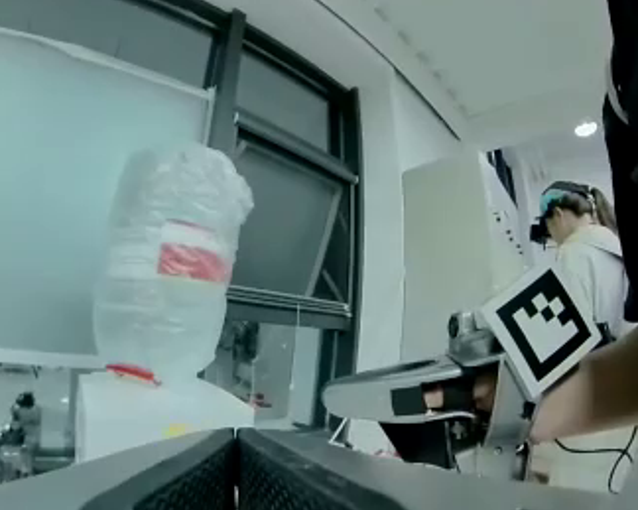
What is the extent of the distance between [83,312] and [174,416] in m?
0.74

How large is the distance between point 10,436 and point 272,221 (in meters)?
1.41

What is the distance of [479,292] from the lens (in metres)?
1.31

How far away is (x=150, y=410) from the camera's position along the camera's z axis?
38.0cm

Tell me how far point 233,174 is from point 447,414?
54.5cm

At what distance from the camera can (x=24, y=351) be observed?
0.64 meters

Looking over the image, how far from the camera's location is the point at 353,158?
1.98 m

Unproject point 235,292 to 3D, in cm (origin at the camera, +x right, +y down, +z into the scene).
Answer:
(-34.1, 15.4, 118.5)

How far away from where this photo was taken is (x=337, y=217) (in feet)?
6.17

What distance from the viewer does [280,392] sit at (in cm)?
176.5

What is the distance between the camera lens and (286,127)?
5.850 feet

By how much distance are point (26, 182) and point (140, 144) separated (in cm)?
48.0

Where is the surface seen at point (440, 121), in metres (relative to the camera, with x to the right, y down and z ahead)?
(1.078, -1.149, 2.541)

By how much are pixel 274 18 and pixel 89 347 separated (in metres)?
1.97

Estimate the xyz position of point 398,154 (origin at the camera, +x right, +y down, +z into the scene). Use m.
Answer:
(0.486, -0.594, 1.795)

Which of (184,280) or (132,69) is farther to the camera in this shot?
(132,69)

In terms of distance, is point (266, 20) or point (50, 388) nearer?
point (50, 388)

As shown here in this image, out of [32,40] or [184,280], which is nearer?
[184,280]

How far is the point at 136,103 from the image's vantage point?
1048 millimetres

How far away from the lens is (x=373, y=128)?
1971mm

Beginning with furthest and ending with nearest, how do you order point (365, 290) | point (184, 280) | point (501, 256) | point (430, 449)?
point (365, 290) → point (501, 256) → point (184, 280) → point (430, 449)

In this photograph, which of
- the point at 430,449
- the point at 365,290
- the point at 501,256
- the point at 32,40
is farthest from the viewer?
the point at 365,290

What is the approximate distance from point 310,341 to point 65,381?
1346 mm
